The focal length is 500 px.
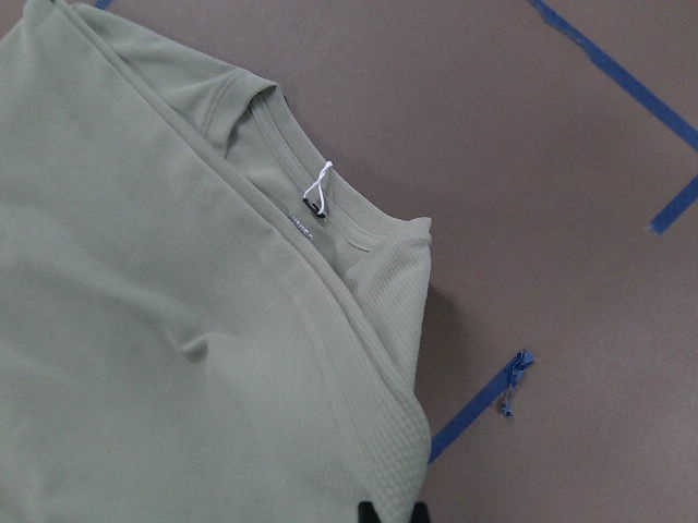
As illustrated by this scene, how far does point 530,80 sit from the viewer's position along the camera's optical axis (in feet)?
1.087

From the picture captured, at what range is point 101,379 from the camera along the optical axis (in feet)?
1.151

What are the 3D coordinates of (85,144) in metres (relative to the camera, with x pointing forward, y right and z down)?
(0.368, -0.193, -0.084)

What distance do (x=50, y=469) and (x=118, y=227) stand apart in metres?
0.174

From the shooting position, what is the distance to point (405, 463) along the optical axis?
0.590ft

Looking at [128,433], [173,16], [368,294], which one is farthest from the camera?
[173,16]

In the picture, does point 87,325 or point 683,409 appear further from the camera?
point 87,325

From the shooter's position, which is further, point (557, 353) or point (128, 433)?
point (128, 433)

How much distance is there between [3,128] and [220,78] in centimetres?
17.2

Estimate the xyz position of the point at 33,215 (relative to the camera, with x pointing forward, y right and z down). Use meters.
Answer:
(0.370, -0.233, -0.033)

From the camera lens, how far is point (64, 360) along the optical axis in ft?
1.167

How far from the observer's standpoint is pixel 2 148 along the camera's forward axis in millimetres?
377

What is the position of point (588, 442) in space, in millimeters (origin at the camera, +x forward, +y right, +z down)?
(308, 146, 112)

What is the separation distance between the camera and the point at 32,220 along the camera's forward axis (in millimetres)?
369

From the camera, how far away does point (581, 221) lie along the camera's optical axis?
32.0 cm

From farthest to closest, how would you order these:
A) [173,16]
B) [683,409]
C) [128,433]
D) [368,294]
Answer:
1. [173,16]
2. [128,433]
3. [683,409]
4. [368,294]

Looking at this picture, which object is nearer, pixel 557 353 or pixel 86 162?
pixel 557 353

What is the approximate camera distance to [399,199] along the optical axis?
0.334m

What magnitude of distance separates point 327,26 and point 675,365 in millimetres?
314

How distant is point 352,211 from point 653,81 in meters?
0.210

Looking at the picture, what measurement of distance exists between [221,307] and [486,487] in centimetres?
20.5

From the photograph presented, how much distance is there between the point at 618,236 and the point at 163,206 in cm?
30.3

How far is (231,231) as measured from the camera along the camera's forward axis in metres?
0.345
